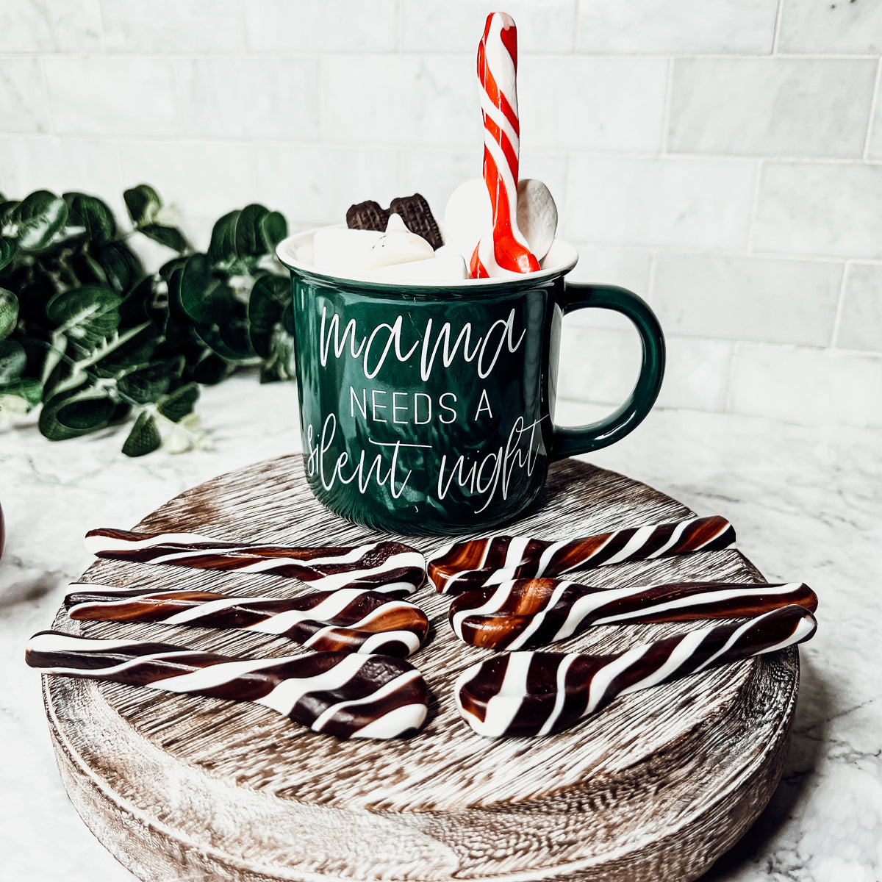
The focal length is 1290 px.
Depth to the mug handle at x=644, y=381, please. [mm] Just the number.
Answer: 474
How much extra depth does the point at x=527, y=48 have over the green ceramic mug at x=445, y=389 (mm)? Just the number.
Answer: 194
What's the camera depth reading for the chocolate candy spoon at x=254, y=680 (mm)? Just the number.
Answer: 375
